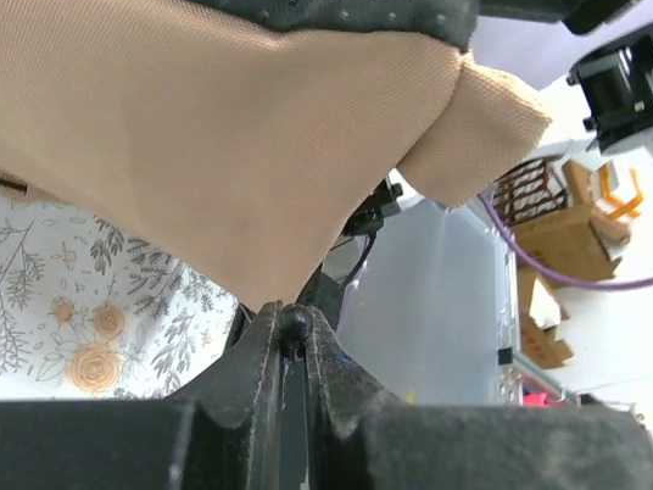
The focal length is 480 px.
Query: What's the distance to the thin black pole seen at (296, 322) from the camera position? Report lengths in metres.
Result: 0.127 metres
Query: Depth-wise, which is further back, the spot at pixel (619, 65) or the spot at pixel (618, 299)?
Result: the spot at pixel (618, 299)
Query: How far does the spot at pixel (637, 176) lie from the point of view of this shot? Report lengths in metres.
Result: 2.444 metres
